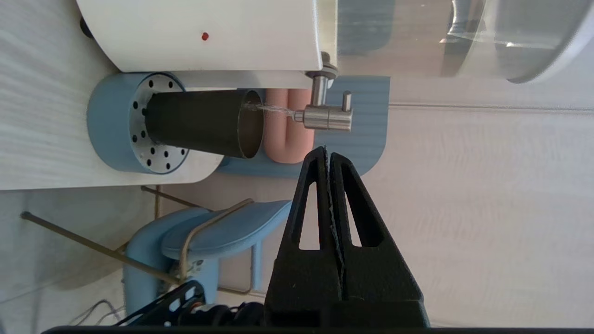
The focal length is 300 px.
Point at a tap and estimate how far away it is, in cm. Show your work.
Position in the image: (322, 116)
Edges: (321, 129), (328, 54)
Apparent size = sqrt((328 - 321)^2 + (129 - 54)^2) = 75 px
Actual size: about 7.7 cm
Depth = focal length * actual size / apparent size = 300 * 7.7 / 75 = 30.8 cm
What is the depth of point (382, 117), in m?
1.294
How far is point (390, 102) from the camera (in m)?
1.291
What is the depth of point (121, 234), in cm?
142.4
